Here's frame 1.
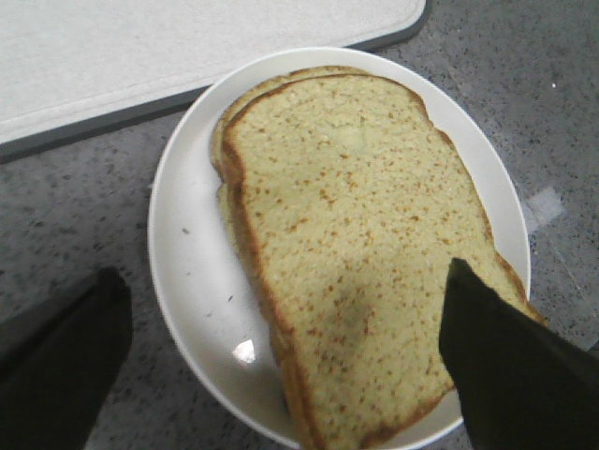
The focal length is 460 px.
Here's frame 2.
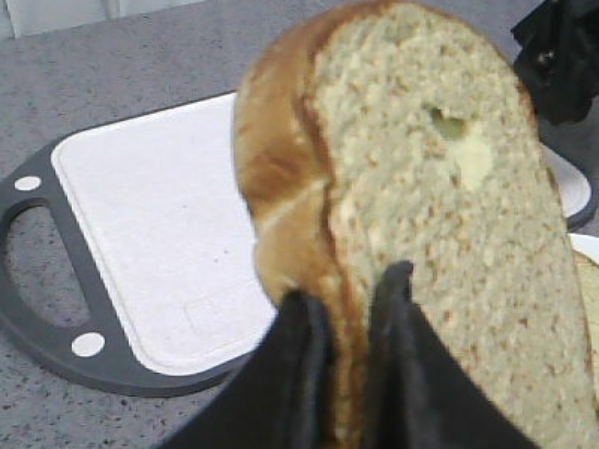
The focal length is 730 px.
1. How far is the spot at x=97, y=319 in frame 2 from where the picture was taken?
39.1 centimeters
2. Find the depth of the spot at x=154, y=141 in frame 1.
20.8 centimeters
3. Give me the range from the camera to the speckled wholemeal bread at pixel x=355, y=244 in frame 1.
18.0 centimeters
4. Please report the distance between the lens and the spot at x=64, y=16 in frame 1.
20.7 centimeters
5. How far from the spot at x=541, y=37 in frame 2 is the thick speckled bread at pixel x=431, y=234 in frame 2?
29.0 centimeters
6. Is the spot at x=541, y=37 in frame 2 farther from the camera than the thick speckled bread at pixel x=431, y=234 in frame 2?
yes
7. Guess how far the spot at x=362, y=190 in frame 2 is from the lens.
12.5 centimeters
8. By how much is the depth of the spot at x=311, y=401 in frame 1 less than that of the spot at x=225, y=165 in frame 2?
33.4 centimeters
